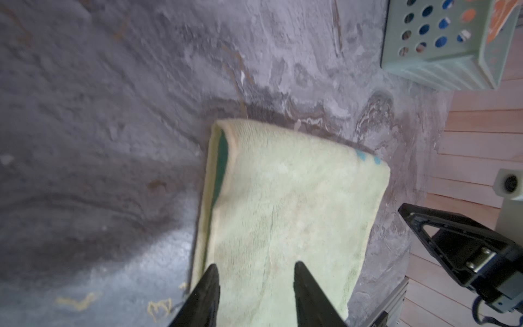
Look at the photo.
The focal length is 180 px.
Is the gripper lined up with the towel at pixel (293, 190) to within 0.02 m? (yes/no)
No.
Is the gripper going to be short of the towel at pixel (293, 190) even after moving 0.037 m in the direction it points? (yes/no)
Yes.
